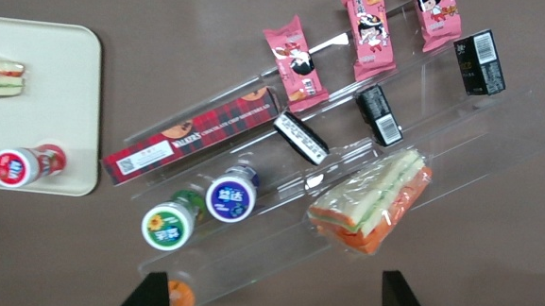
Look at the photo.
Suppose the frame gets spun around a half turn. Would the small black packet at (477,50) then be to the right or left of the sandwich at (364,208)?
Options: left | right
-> left
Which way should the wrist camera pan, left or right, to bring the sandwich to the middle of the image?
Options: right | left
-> right
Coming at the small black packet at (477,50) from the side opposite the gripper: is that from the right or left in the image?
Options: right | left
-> right
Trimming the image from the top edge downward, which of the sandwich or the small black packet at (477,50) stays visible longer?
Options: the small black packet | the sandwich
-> the sandwich
